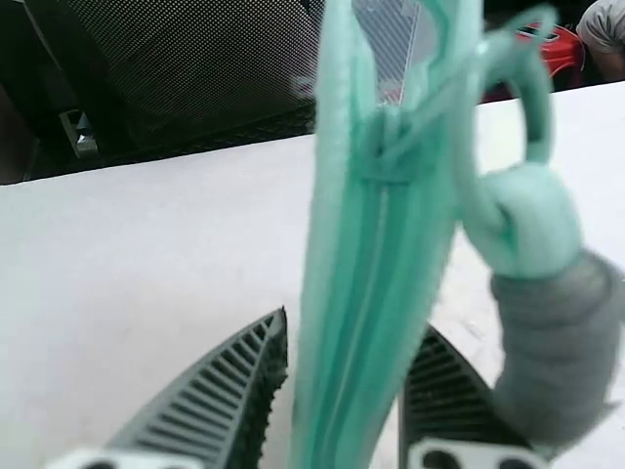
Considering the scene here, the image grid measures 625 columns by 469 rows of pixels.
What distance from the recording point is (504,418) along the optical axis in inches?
3.17

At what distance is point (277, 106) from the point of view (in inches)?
25.26

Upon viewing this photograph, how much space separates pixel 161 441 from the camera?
81mm

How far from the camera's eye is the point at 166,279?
0.315m

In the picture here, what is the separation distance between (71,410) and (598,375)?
0.880 ft

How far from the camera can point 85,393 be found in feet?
0.843

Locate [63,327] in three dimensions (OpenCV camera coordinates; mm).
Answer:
(-166, 61, 293)

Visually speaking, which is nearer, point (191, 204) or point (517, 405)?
point (517, 405)

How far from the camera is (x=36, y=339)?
288 millimetres

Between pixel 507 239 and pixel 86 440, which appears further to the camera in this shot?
pixel 86 440

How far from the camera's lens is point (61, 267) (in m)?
0.334

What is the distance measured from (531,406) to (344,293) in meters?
0.038

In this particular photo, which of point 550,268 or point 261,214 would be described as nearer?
point 550,268

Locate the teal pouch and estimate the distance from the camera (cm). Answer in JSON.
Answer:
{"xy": [376, 225], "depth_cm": 8.3}

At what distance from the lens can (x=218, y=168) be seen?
408 millimetres

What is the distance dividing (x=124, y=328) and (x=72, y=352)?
3.2 centimetres

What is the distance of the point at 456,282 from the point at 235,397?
226mm

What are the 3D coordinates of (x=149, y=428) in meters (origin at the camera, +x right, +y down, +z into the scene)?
(-0.031, 0.036, 0.084)
